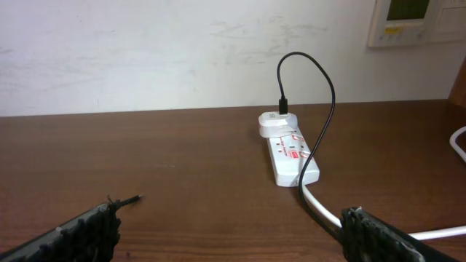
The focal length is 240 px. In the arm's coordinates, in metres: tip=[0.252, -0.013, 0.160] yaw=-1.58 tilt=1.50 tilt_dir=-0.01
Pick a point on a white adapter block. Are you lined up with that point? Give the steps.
White adapter block: at (288, 149)
Where the gripper would land if lowered straight down: below the image
Gap right in the image: about 0.086 m
Gap up in the image: about 0.264 m
Image right, in the arm's axes = (cos(yaw), sin(yaw)) = (cos(-1.58), sin(-1.58)) = (-0.009, -1.000)
Image up, in the arm's axes = (-sin(yaw), cos(yaw)) = (1.000, -0.009)
Move = gap right * image right + gap up * image up = 0.086 * (-0.009, -1.000) + 0.264 * (1.000, -0.009) = (0.263, -0.088) m
New position = tip + move = (0.252, -0.013) + (0.263, -0.088) = (0.515, -0.101) m
Length of the move = sqrt(0.263^2 + (-0.088)^2) = 0.277 m
Lined up (within 0.02 m)? 0.277 >= 0.02, so no
